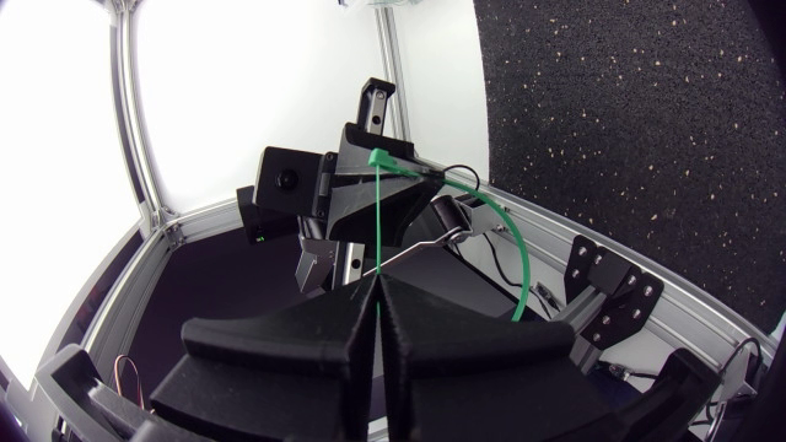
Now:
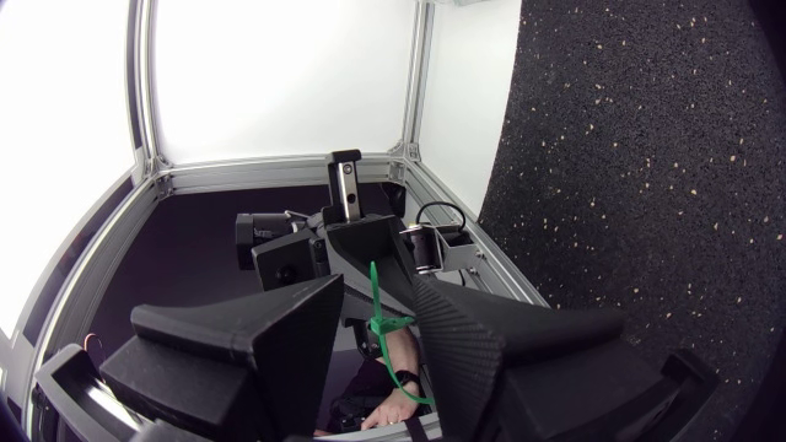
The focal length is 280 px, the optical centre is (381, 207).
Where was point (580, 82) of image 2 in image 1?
[537, 24]
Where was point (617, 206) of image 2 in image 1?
[604, 106]
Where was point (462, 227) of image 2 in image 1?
[477, 190]
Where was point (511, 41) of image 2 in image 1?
[470, 15]
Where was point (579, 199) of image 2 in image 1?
[571, 116]
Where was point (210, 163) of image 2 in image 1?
[217, 205]
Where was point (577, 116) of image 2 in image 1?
[544, 50]
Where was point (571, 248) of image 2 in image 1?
[581, 162]
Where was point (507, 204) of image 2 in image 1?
[512, 153]
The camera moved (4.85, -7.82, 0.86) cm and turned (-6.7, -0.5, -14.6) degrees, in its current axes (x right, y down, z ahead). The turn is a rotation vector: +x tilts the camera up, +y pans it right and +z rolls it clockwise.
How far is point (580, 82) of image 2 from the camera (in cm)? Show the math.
Match in image 1: (537, 24)
Lens distortion: too large to triangulate
Depth ≈ 25.0 cm
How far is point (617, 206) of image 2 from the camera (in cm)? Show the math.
Match in image 1: (604, 106)
Lens distortion: too large to triangulate
Depth ≈ 22.6 cm
